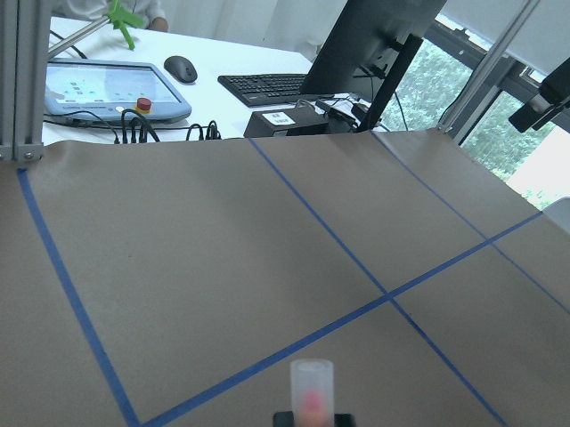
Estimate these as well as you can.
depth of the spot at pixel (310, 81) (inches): 38.4
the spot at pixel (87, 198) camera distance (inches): 20.8
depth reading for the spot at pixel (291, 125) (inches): 39.9
